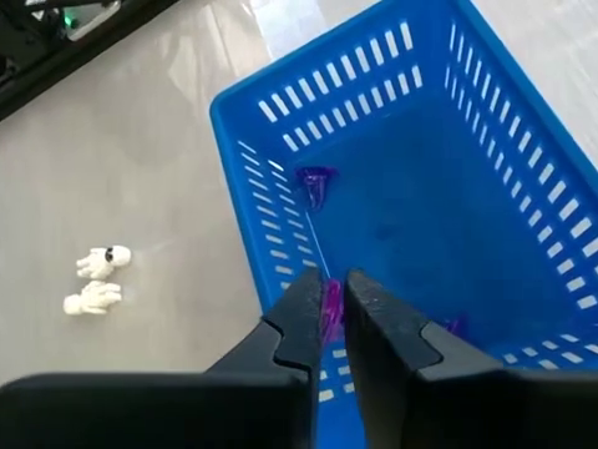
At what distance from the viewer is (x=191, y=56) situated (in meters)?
0.286

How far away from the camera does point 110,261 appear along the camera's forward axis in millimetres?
244

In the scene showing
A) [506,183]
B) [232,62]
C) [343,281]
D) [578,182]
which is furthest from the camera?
[232,62]

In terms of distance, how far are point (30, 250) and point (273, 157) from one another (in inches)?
7.94

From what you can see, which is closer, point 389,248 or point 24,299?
point 389,248

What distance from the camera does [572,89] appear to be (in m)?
0.184

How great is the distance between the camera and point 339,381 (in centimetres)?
15.1

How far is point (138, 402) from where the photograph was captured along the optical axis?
0.034 metres

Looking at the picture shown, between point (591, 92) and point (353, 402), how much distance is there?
0.171 metres

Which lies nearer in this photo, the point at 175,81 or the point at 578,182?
the point at 578,182

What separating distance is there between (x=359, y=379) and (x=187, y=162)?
201mm

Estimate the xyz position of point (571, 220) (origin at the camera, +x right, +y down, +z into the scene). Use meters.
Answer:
(0.091, -0.001, 0.134)

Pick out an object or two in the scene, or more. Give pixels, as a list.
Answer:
- purple trinket (330,301)

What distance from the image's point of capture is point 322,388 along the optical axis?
14.4 cm

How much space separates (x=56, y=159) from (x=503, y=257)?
1.020 feet

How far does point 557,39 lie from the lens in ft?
0.635

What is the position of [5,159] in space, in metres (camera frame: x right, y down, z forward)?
(-0.243, -0.054, 0.333)

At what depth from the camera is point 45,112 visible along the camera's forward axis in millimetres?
331
